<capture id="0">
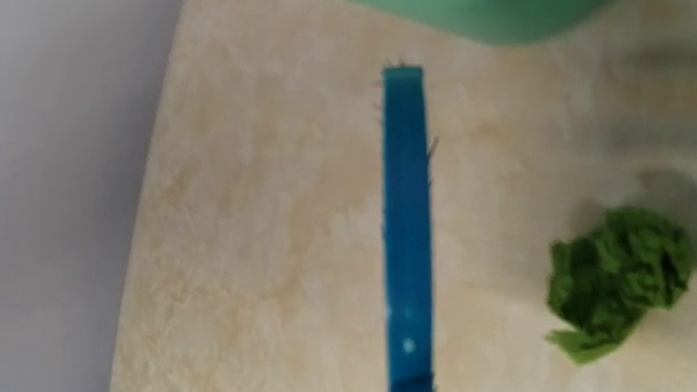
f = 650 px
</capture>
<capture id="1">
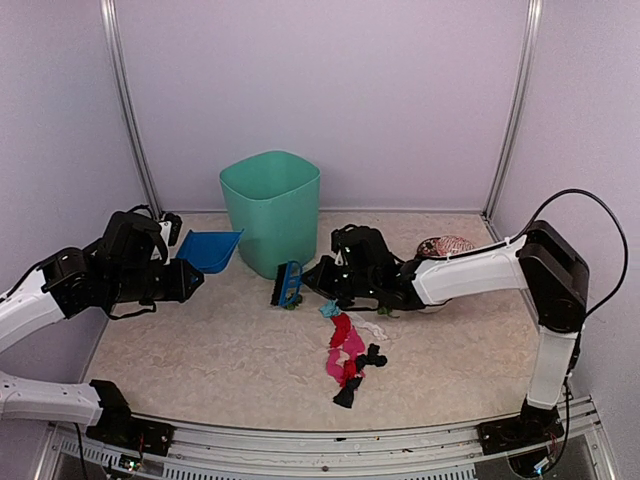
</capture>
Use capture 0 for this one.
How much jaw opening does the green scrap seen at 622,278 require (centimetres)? 3
